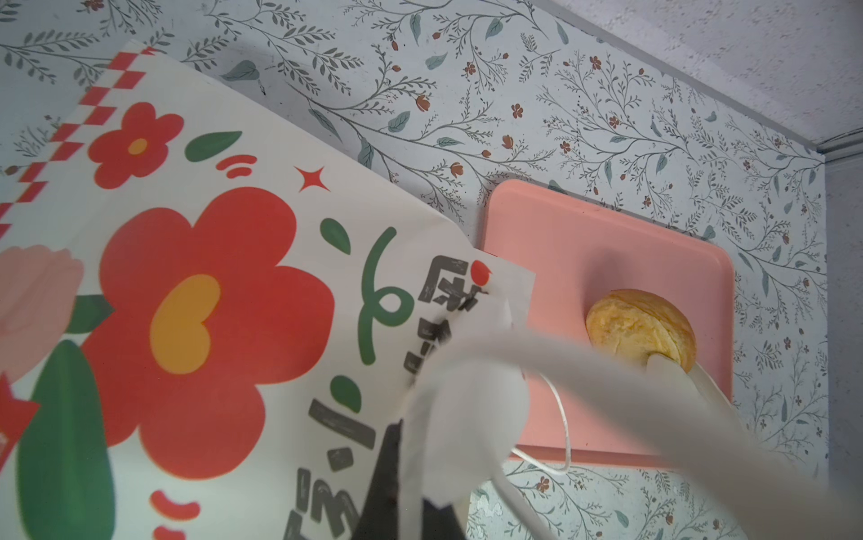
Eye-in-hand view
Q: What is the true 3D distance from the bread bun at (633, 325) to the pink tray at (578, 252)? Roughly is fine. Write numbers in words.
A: ninety-four millimetres
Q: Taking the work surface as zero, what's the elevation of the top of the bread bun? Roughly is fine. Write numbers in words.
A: eighty-eight millimetres
